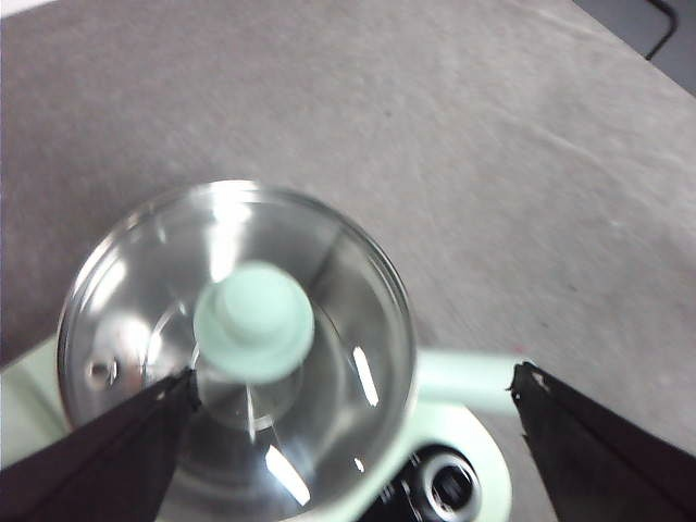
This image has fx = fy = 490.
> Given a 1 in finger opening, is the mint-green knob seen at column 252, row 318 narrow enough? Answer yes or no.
no
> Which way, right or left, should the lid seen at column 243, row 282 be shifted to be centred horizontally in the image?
right
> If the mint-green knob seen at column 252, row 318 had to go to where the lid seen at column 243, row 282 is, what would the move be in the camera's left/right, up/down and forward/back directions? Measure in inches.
left 0.2, up 0.5, forward 0.1
